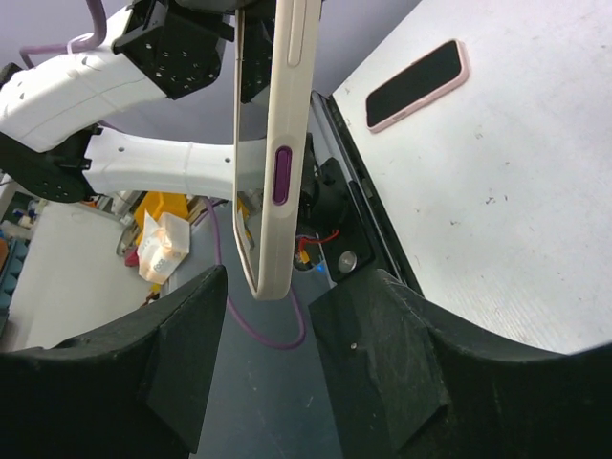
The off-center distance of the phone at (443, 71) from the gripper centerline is 7.1in to the right.
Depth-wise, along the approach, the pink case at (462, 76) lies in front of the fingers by 13.9in.
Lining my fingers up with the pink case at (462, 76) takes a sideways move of 7.7in to the right.
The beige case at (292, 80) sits 2.9in from the gripper's fingertips.
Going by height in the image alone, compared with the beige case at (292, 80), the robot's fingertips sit lower.
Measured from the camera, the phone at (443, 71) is 18.7in away.
